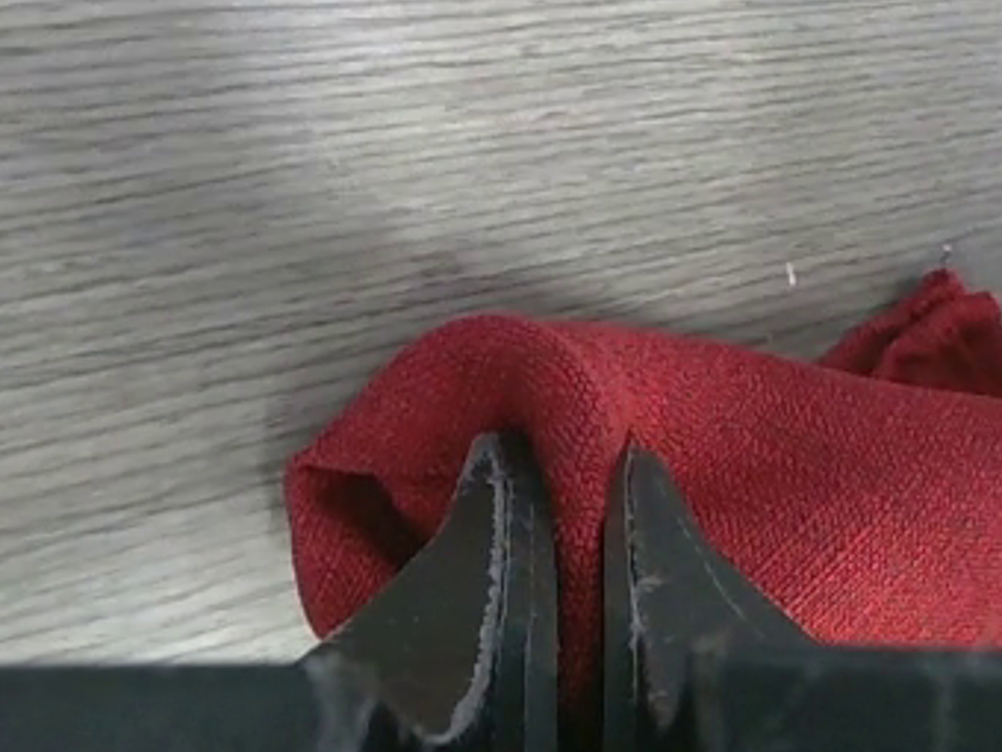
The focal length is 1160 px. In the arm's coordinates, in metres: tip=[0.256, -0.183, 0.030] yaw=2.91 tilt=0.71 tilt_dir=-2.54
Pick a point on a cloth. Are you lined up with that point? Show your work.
Cloth: at (888, 485)
Where the gripper would land if lowered straight down: (505, 411)
Gap right in the image ~ 0.043 m
Gap up in the image ~ -0.007 m
Image right, in the arm's axes = (cos(yaw), sin(yaw)) = (cos(2.91), sin(2.91)) = (-0.973, 0.230)
Image up, in the arm's axes = (-sin(yaw), cos(yaw)) = (-0.230, -0.973)
Move = gap right * image right + gap up * image up = 0.043 * (-0.973, 0.230) + (-0.007) * (-0.230, -0.973) = (-0.040, 0.017) m
Goal = tip + move = (0.256, -0.183) + (-0.040, 0.017) = (0.216, -0.166) m
Length of the move = sqrt((-0.040)**2 + 0.017**2) = 0.043 m
Lined up (within 0.02 m)? 0.043 >= 0.02, so no
